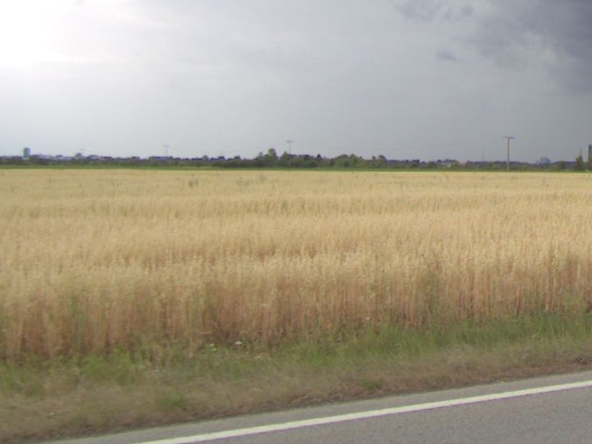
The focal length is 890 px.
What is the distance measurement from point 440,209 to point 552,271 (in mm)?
3367

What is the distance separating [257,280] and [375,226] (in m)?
2.62

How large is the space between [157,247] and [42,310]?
2.02 meters

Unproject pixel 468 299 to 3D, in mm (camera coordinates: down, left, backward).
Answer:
(721, -1647, -8431)

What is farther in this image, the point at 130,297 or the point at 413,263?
the point at 413,263

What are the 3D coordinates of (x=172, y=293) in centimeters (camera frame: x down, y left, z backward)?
(54, 93, -750)

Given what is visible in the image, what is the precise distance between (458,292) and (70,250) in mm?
3737

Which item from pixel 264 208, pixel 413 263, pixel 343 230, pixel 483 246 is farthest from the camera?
pixel 264 208

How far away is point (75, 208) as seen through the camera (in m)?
12.7

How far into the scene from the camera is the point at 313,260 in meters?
8.17

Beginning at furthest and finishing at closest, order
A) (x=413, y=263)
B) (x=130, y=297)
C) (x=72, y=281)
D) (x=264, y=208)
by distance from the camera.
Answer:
(x=264, y=208) → (x=413, y=263) → (x=130, y=297) → (x=72, y=281)

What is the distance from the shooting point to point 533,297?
8666 millimetres

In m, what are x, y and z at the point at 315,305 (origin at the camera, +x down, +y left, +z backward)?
(0.69, -0.19, -7.96)

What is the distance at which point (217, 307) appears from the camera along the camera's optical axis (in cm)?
781

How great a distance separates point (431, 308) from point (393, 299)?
49 cm

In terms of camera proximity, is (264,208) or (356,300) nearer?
(356,300)

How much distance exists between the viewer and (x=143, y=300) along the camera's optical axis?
778cm

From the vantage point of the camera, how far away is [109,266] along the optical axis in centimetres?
773

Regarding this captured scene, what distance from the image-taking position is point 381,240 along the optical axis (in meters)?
9.27

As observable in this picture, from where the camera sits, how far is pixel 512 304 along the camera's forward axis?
8428 mm

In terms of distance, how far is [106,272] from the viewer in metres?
7.48

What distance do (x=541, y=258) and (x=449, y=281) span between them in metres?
0.99

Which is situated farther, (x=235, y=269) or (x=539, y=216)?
(x=539, y=216)
